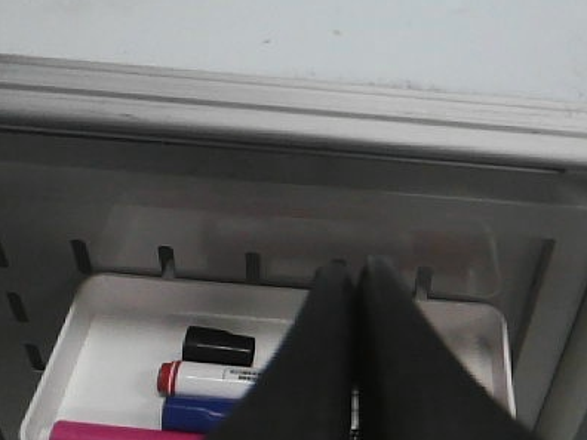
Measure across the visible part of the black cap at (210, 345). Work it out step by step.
Real span ≈ 3.3 cm
Endpoints: (183, 343), (253, 349)
Span in pixels = √((253 - 183)² + (349 - 343)²) = 70 px
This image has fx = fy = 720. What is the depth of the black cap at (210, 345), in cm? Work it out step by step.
Distance = focal length · real span / span in pixels = 720 · 3.3 / 70 = 33.9 cm
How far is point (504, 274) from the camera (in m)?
0.33
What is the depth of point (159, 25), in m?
0.23
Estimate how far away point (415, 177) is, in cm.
27.5
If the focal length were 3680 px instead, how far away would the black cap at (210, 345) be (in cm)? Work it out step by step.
Distance = focal length · real span / span in pixels = 3680 · 3.3 / 70 = 173.5 cm
